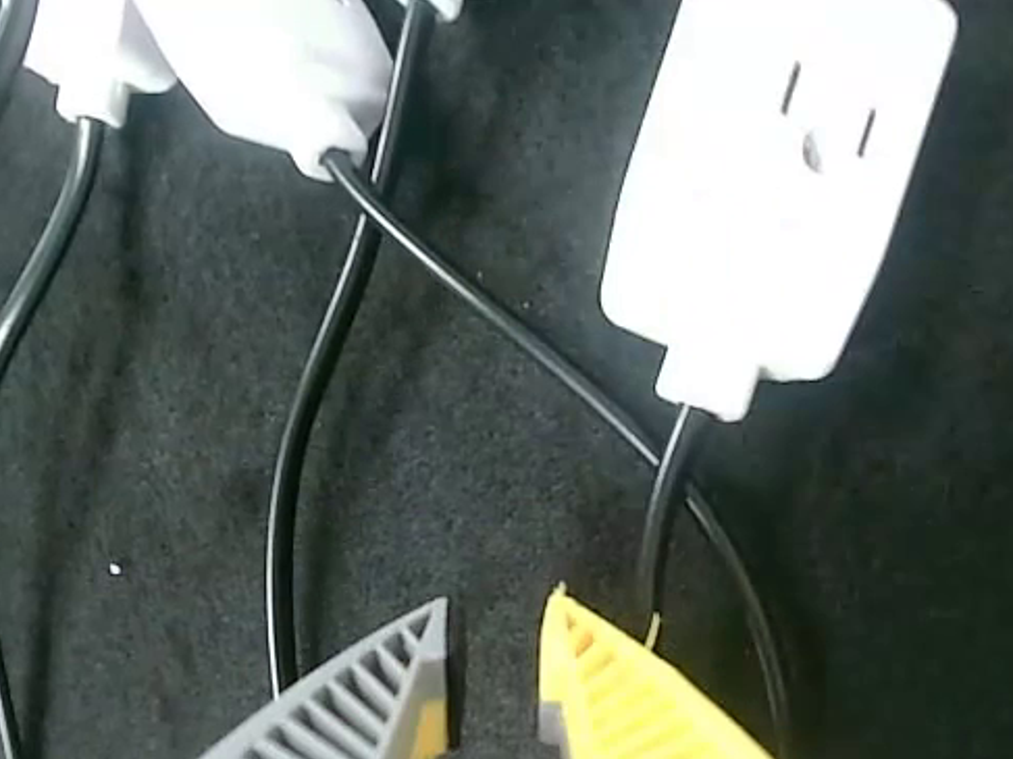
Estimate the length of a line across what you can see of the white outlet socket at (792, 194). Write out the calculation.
Physical size ≈ 3.3 cm
Edge pixels: (636, 144), (893, 227)
Size in the image = √((893 − 636)² + (227 − 144)²) = 270 px
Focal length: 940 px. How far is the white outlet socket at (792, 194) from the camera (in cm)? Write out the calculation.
Depth = focal length × physical size ÷ size in the image = 940 × 3.3 ÷ 270 = 11.5 cm
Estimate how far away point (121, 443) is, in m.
0.174
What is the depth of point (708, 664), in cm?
13.9
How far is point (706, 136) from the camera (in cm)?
11.9
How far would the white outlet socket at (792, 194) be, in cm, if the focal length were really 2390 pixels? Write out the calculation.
Depth = focal length × physical size ÷ size in the image = 2390 × 3.3 ÷ 270 = 29.2 cm
